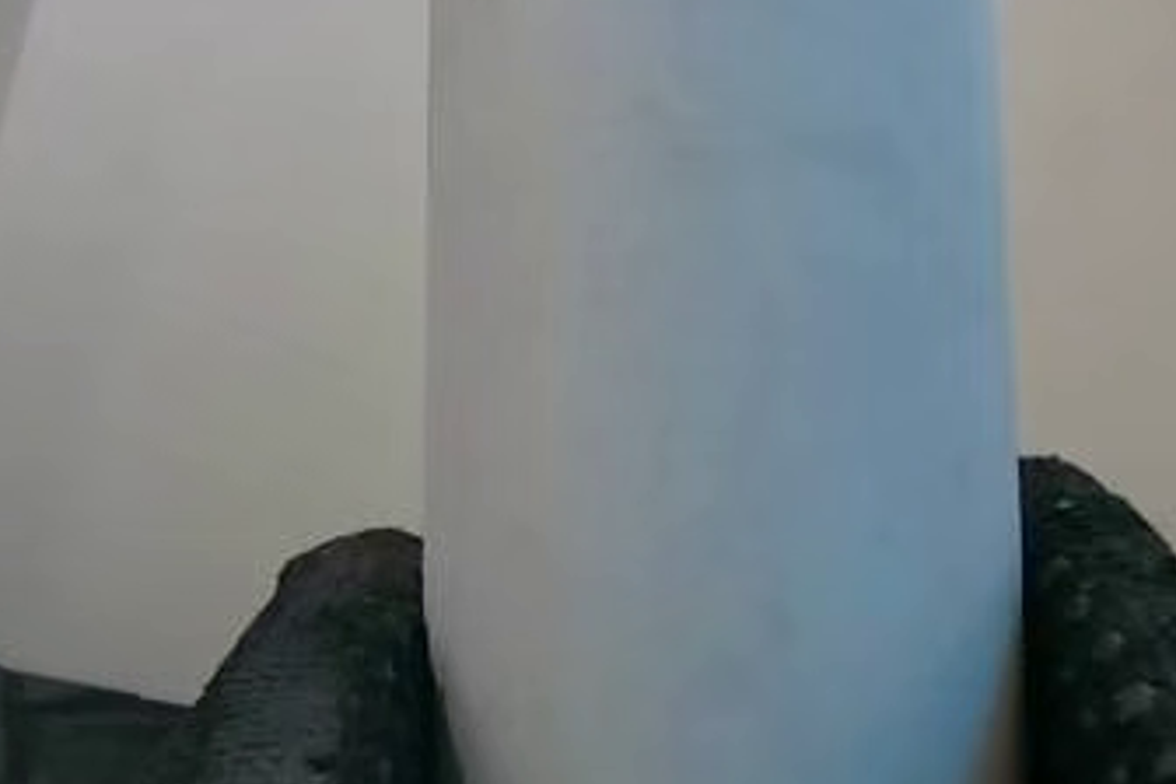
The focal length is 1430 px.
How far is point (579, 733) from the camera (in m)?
0.07
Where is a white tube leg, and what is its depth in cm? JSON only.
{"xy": [722, 446], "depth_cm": 7.4}
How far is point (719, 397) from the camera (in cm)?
7.4
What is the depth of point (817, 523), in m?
0.07
